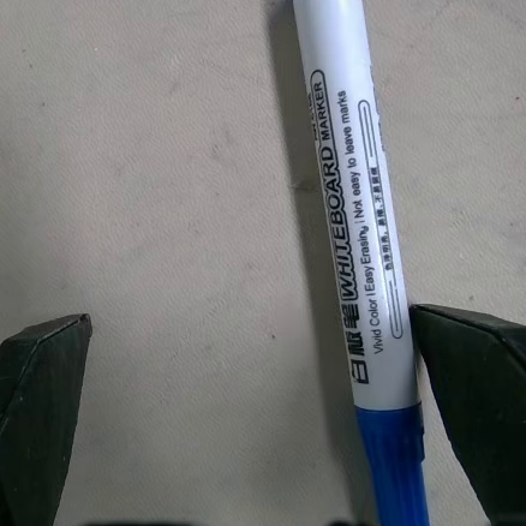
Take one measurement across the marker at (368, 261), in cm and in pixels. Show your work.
Real size ≈ 1.3 cm
Opposite edges: (334, 267), (400, 256)
Size in the image = sqrt((400 - 334)^2 + (267 - 256)^2) = 67 px
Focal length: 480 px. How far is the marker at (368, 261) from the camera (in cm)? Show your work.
Distance from the camera = focal length * real size / size in the image = 480 * 1.3 / 67 = 9.3 cm
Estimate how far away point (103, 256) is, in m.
0.108
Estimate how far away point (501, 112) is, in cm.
10.5
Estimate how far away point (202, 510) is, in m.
0.107
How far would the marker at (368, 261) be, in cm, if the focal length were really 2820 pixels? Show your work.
Distance from the camera = focal length * real size / size in the image = 2820 * 1.3 / 67 = 54.7 cm
